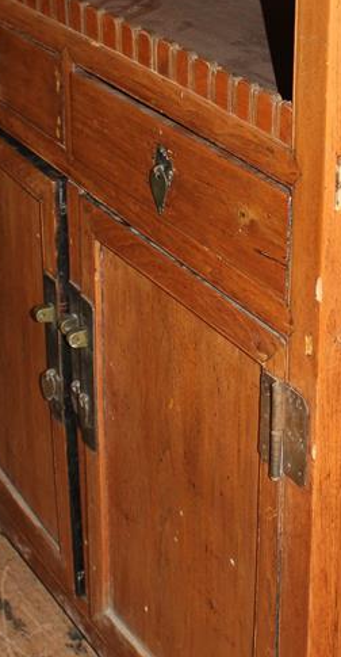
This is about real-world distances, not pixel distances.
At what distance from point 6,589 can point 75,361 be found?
692mm

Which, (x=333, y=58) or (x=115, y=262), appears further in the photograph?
(x=115, y=262)

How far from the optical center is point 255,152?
1.36m

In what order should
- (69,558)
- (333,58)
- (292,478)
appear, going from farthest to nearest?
(69,558) > (292,478) > (333,58)

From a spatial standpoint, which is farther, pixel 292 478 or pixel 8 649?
pixel 8 649

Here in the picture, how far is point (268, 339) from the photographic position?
4.71ft

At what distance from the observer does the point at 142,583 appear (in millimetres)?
1960

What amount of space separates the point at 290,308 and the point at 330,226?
131 millimetres

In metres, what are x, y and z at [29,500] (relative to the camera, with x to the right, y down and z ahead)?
(-0.26, 0.31, 2.34)

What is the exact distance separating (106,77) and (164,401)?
1.46 feet

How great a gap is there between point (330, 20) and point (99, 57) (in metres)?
0.55

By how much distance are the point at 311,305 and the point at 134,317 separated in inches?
19.5

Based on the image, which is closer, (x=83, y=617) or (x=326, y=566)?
(x=326, y=566)

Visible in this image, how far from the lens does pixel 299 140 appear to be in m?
1.27

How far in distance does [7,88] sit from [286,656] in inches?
37.9

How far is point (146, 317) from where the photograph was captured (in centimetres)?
175

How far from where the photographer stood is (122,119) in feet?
5.41

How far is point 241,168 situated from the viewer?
1401mm

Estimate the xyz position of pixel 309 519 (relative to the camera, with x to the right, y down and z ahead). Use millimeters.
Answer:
(158, 217, 1448)

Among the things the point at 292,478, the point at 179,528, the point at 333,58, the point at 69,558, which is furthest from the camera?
the point at 69,558

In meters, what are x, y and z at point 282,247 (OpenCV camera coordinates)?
(0.12, -0.09, 1.36)

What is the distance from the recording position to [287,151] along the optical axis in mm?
1300

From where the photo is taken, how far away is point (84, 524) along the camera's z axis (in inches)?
83.0
